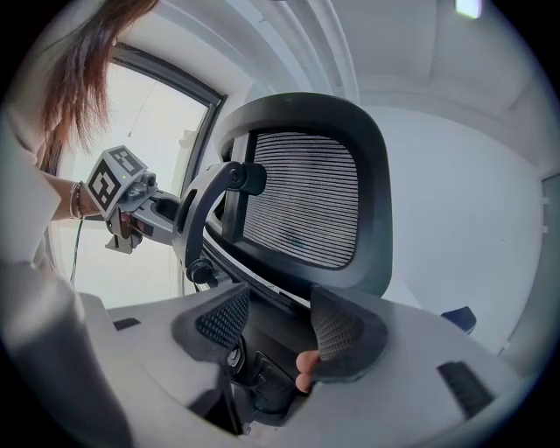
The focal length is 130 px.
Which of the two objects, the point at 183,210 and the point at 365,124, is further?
the point at 183,210

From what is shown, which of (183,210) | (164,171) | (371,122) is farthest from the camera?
(164,171)

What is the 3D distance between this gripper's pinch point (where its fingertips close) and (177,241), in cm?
10.1

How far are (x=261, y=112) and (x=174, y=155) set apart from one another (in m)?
0.864

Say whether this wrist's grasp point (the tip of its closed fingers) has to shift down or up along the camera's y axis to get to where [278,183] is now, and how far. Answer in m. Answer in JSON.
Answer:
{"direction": "up", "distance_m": 0.088}

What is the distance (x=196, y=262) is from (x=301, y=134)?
147mm

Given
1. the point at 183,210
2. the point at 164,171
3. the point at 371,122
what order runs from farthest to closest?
the point at 164,171, the point at 183,210, the point at 371,122

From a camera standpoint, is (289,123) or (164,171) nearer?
(289,123)

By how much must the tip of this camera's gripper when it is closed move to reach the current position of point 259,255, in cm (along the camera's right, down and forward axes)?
(-1.2, -2.4, 0.6)

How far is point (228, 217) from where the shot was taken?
12.3 cm

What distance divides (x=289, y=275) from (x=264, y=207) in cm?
6.3

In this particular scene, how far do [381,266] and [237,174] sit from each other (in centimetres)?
15.3

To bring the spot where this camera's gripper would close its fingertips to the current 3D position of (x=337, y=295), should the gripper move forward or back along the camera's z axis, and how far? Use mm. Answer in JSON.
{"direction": "back", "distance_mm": 37}

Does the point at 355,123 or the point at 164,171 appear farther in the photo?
the point at 164,171

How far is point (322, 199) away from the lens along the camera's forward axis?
10.7 cm

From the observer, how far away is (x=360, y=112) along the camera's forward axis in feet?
0.261

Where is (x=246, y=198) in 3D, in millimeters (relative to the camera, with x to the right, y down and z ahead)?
(-33, -23, 122)

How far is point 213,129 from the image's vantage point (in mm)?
668

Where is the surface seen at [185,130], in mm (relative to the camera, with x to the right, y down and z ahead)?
(-588, -568, 615)

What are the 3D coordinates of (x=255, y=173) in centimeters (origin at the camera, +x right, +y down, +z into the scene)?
(-2.3, -4.5, 11.7)

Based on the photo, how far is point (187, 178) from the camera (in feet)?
2.231

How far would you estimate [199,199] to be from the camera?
102 millimetres

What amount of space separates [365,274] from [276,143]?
5.47 inches

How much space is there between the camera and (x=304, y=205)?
0.111 m

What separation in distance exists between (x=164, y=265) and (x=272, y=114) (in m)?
1.052

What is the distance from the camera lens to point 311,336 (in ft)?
0.266

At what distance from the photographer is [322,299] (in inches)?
3.00
